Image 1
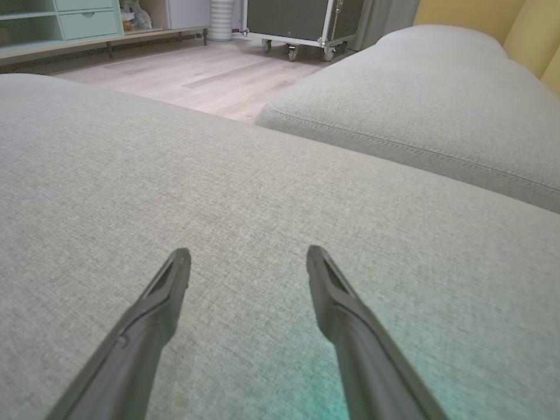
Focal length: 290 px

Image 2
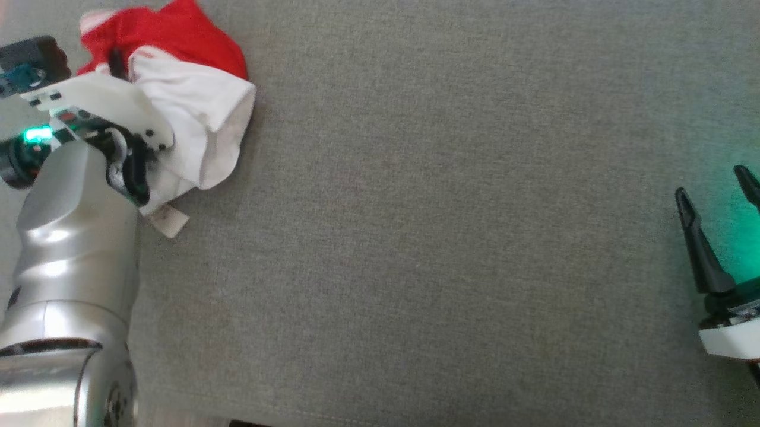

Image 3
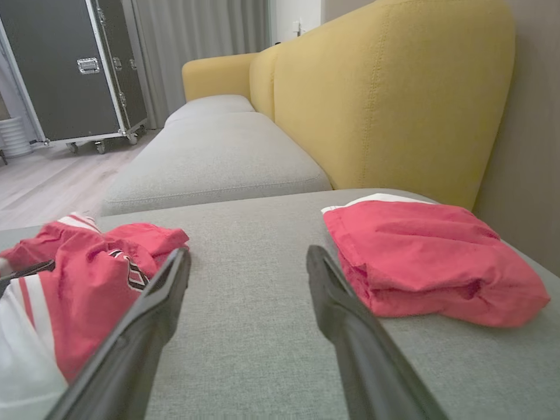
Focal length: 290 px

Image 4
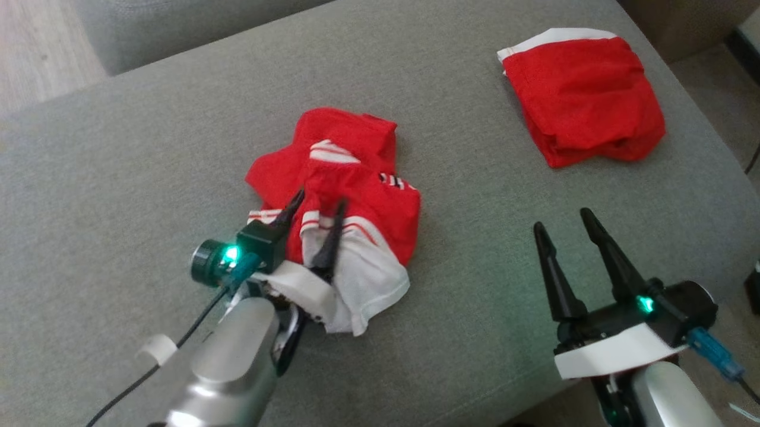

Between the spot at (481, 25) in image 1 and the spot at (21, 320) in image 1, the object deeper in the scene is the spot at (481, 25) in image 1.
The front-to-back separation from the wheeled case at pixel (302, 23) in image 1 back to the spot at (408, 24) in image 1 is 2 feet.
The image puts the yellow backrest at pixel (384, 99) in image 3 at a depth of 2 feet.
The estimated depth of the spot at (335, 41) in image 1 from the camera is 8 feet.
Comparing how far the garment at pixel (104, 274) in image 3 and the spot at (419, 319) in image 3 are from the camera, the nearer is the garment at pixel (104, 274) in image 3.
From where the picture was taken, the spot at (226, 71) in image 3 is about 9 feet away.
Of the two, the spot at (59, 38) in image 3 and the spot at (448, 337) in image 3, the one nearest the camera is the spot at (448, 337) in image 3.
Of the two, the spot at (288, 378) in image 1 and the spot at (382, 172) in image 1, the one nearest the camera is the spot at (288, 378) in image 1.
